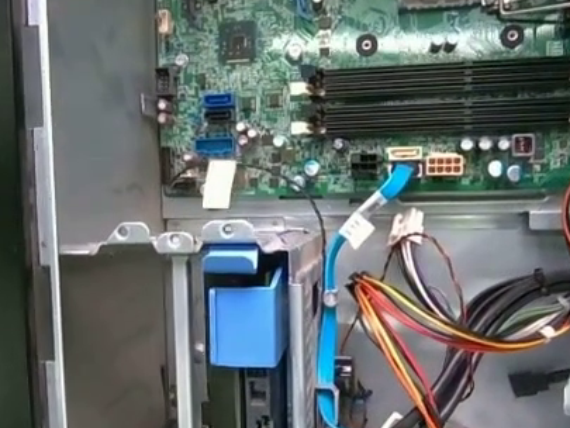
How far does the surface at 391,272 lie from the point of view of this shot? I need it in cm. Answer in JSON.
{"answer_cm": 31.5}
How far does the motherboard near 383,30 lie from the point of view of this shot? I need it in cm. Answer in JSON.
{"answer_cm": 30.7}
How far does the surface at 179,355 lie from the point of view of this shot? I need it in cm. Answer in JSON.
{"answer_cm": 18.5}
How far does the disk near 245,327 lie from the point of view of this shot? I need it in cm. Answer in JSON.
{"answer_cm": 17.8}
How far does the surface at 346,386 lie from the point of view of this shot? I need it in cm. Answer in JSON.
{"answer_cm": 28.8}
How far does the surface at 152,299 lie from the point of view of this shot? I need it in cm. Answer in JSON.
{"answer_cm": 32.0}
